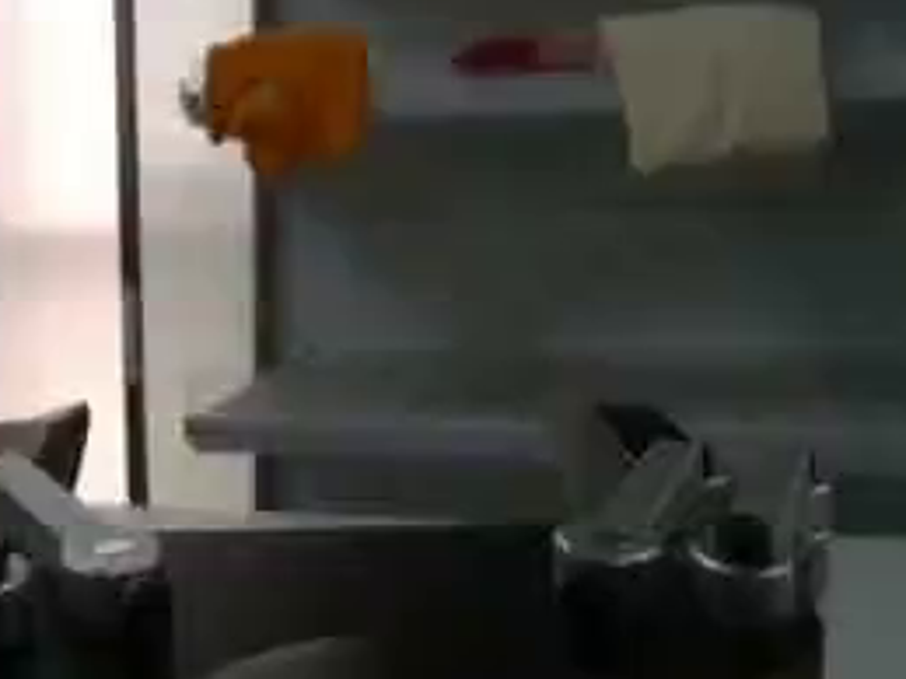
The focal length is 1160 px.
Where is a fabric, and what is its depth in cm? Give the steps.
Pixel: (715, 64)
Edges: (619, 97), (824, 68)
Size in pixels = √((824 − 619)² + (97 − 68)²) = 207 px
Real size ≈ 19.4 cm
Depth = focal length × real size / size in pixels = 1160 × 19.4 / 207 = 108.7 cm
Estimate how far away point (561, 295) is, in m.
1.550
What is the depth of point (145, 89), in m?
1.229
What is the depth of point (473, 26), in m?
1.611
